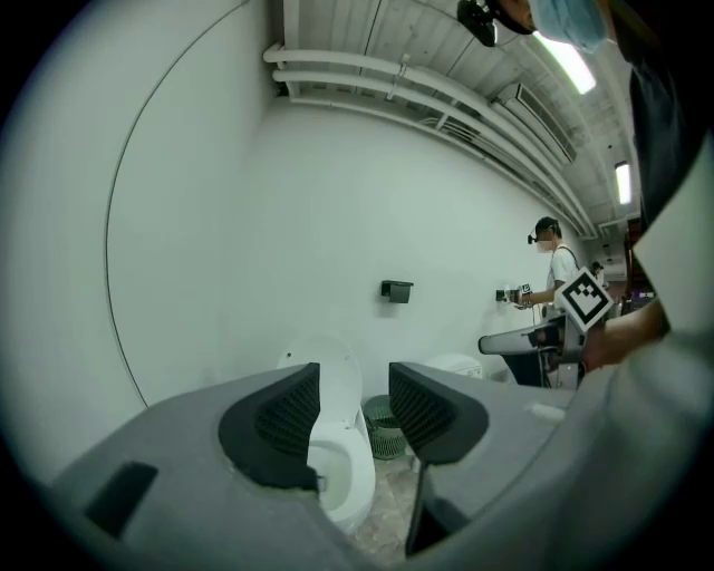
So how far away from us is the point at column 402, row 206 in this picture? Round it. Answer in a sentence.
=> Relative to the camera, the point at column 402, row 206 sits at a depth of 115cm.
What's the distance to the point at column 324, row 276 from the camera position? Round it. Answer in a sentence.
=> The z-distance from the camera to the point at column 324, row 276 is 103cm.
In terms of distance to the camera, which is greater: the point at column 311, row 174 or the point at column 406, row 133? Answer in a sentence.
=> When the point at column 311, row 174 and the point at column 406, row 133 are compared by camera distance, the farther is the point at column 406, row 133.
